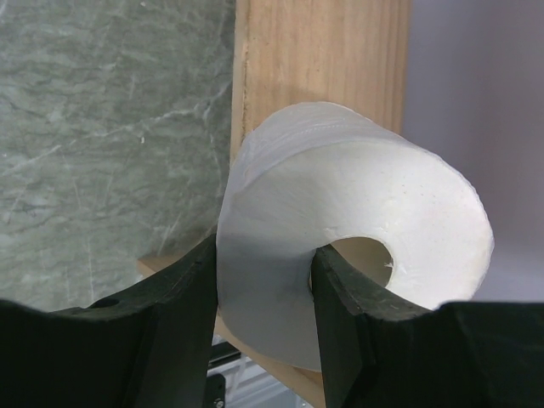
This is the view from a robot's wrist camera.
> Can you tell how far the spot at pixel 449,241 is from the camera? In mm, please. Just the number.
131
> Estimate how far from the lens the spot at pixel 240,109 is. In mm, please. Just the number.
226
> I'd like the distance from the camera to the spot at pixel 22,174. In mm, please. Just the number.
319
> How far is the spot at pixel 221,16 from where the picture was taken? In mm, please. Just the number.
437
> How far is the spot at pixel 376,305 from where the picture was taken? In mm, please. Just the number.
73
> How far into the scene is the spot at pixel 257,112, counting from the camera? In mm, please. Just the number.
230
